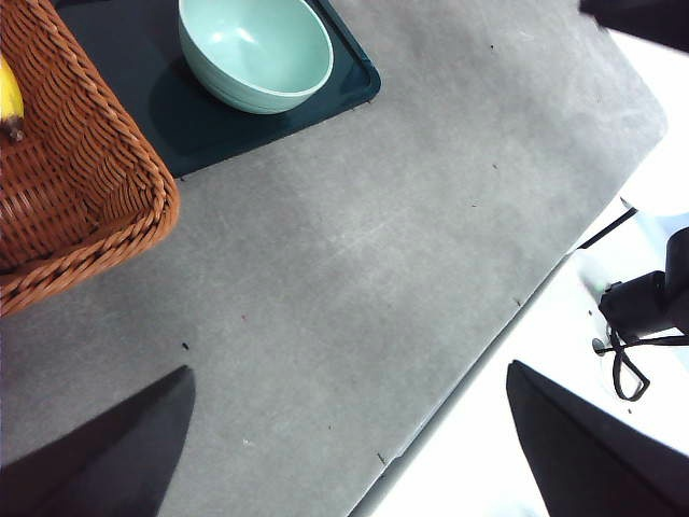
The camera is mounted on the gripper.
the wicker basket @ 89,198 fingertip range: 0.251 meters
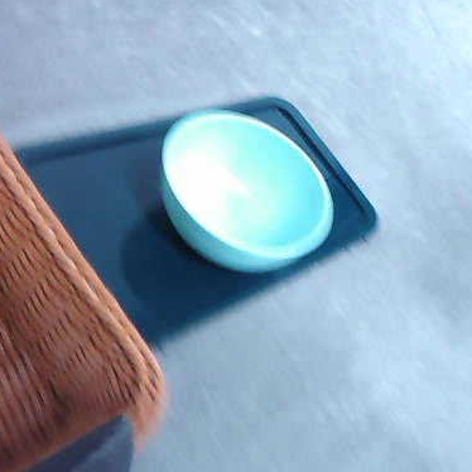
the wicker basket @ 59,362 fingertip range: 0.226 meters
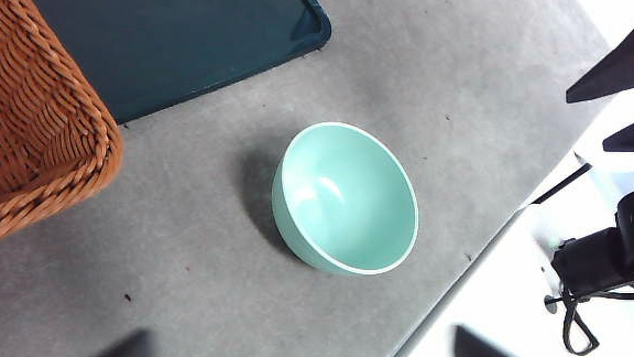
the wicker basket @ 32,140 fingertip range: 0.250 meters
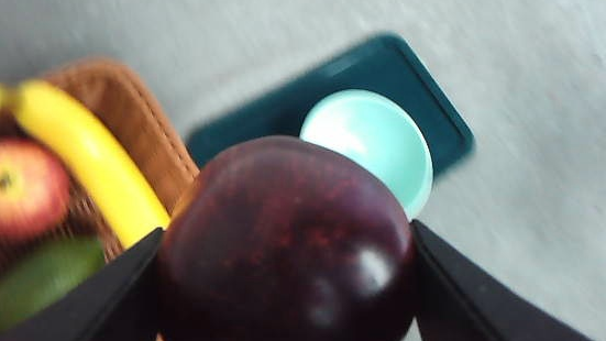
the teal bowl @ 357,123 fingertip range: 0.359 meters
